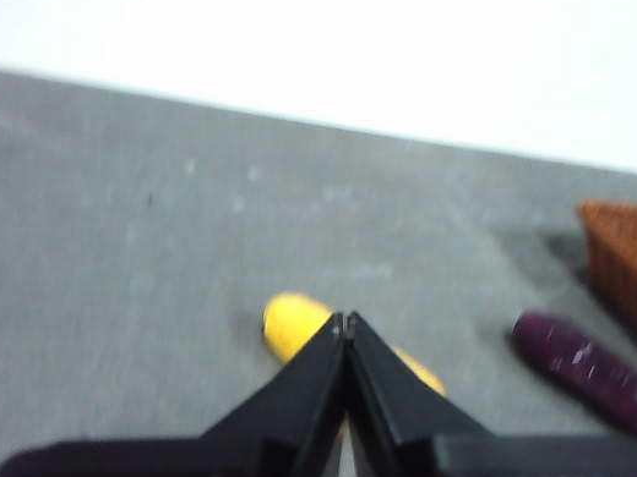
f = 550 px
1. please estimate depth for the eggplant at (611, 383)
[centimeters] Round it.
36 cm
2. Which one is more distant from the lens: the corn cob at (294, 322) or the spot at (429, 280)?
the spot at (429, 280)
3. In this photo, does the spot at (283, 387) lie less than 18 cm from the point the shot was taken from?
yes
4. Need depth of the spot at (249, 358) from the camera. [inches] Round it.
14 in
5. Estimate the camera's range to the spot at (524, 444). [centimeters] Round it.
6 cm
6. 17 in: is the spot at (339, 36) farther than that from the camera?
yes
